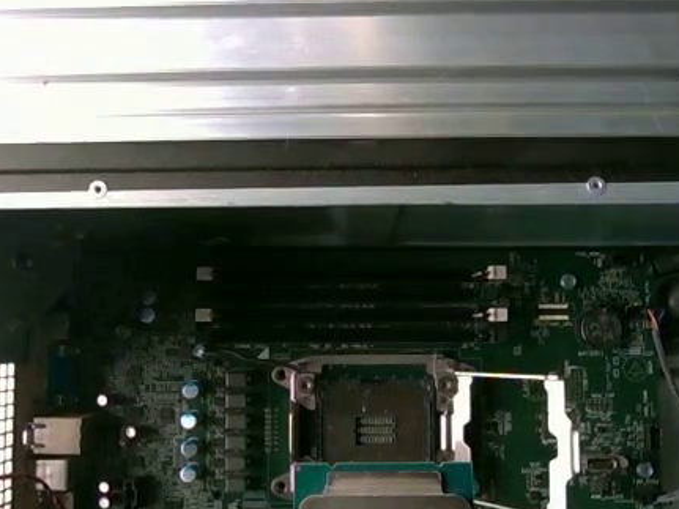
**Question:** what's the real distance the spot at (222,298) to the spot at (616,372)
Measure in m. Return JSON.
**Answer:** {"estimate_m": 0.202}

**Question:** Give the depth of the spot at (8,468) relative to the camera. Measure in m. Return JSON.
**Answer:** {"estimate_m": 0.273}

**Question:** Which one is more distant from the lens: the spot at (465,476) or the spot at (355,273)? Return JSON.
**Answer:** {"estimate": "spot at (355,273)"}

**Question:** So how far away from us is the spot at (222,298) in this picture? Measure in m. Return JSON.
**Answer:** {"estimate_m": 0.314}

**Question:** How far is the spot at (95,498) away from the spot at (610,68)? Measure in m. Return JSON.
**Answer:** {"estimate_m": 0.353}

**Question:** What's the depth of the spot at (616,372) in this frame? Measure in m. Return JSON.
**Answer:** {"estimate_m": 0.308}

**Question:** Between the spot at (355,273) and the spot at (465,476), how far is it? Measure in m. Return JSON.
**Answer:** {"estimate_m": 0.167}

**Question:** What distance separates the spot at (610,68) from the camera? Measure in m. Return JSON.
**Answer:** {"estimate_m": 0.345}

